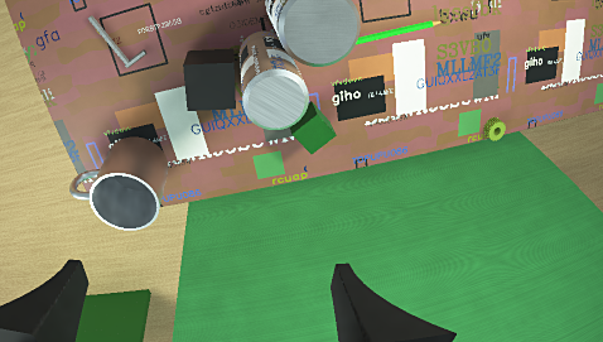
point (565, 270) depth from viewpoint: 702mm
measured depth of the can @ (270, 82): 299mm
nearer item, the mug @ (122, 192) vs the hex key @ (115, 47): the hex key
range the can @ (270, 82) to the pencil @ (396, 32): 199mm
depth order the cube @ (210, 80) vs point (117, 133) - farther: point (117, 133)
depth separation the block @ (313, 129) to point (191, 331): 290mm
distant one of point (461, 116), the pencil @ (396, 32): point (461, 116)
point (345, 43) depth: 303mm
